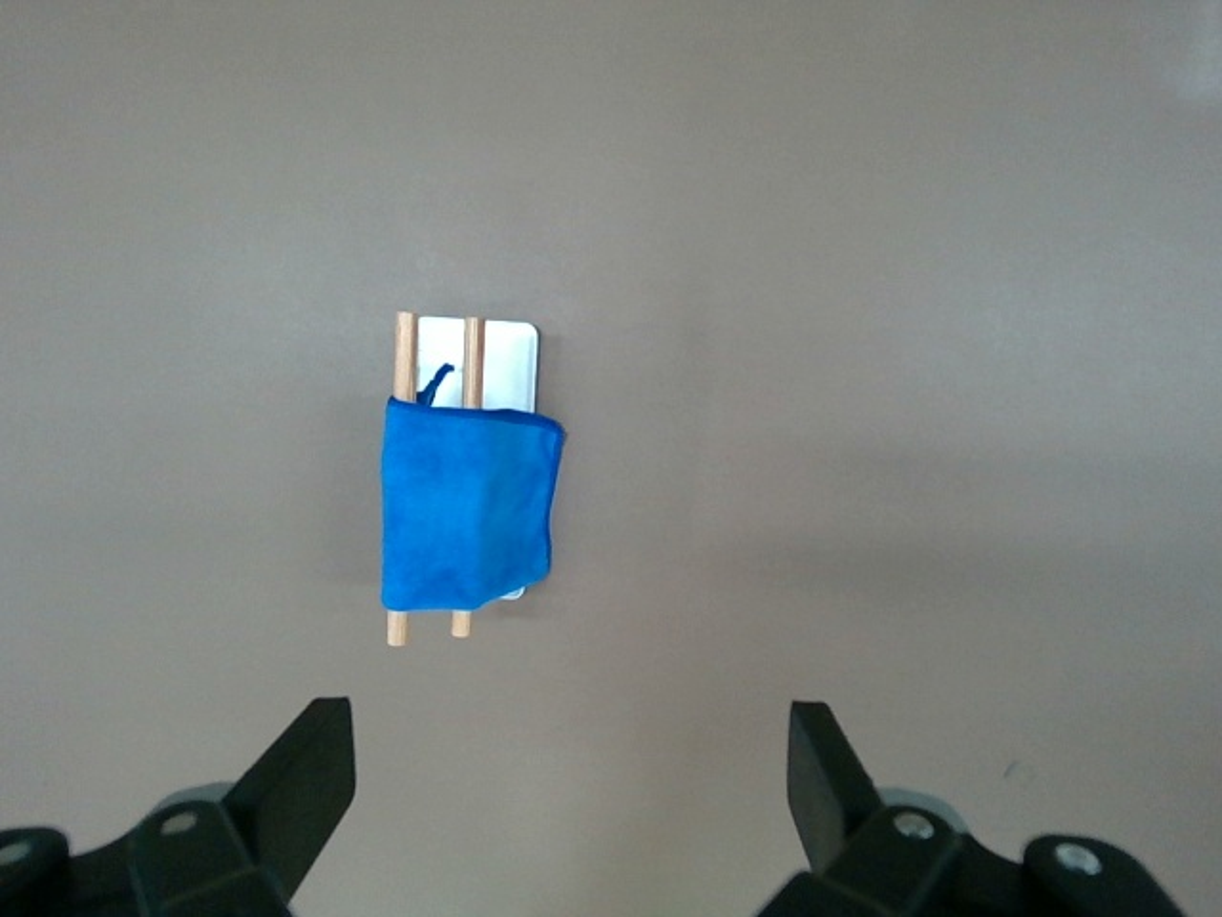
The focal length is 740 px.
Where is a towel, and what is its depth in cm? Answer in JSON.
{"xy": [468, 476], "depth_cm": 54.1}
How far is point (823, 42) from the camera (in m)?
0.596
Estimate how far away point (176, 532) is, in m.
0.676
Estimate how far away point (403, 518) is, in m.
0.527
